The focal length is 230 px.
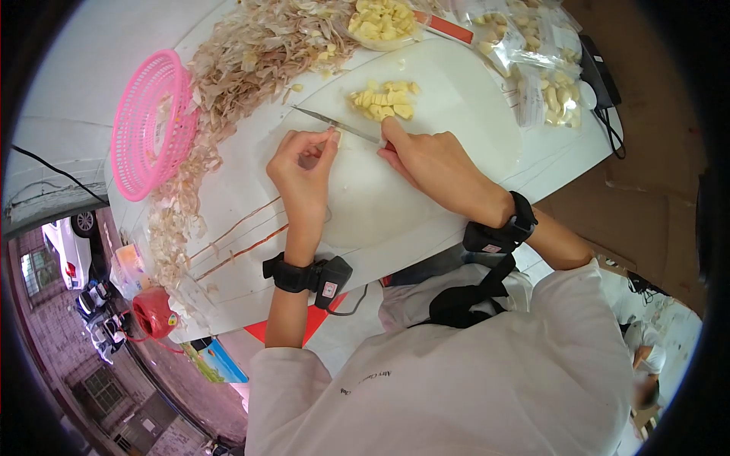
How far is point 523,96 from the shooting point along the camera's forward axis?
0.689 ft

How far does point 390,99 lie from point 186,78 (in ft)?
0.967

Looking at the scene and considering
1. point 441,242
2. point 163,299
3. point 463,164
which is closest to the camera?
point 463,164

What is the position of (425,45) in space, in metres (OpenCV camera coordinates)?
(0.087, -0.240, 0.228)

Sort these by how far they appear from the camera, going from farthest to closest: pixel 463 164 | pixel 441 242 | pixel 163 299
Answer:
pixel 163 299 → pixel 441 242 → pixel 463 164

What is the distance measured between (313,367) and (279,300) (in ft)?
0.376

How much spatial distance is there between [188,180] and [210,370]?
1.073m

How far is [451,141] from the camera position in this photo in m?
0.210

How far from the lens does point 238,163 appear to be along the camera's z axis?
29.7cm

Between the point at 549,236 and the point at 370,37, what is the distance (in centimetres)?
31.3

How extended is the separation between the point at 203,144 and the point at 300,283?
261mm

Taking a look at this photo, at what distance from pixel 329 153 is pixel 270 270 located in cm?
15.1

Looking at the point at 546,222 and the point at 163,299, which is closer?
the point at 546,222

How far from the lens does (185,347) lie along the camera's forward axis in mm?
827

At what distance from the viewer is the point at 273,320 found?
297 millimetres

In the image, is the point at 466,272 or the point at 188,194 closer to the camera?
the point at 188,194

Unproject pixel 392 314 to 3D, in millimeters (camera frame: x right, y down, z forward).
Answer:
(65, 169, 434)

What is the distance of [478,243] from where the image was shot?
25.1 centimetres

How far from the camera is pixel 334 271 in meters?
0.268

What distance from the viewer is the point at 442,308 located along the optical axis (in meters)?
0.330

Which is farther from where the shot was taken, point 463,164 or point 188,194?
point 188,194

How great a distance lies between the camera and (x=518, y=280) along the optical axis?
390mm

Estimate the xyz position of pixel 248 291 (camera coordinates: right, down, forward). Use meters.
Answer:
(-0.182, 0.104, 0.343)
